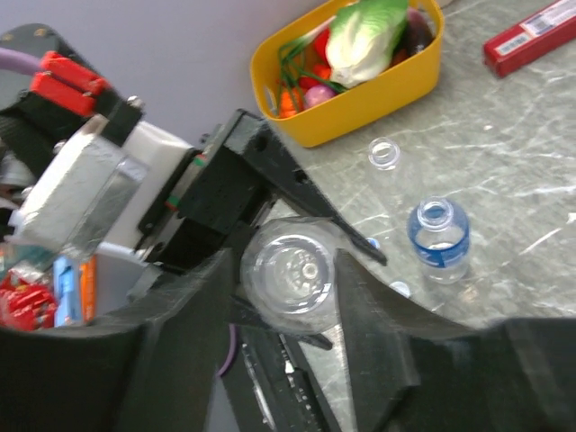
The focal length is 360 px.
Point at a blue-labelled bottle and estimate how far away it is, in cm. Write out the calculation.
Location: (438, 236)
Edge pixels: (410, 241), (470, 241)
Size in the image = 470 - 410 = 60 px
Physical size: about 6.1 cm
Depth = focal length * physical size / size in the image = 360 * 6.1 / 60 = 36.6 cm
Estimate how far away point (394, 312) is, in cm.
8.1
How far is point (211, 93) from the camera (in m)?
0.705
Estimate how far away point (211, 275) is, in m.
0.110
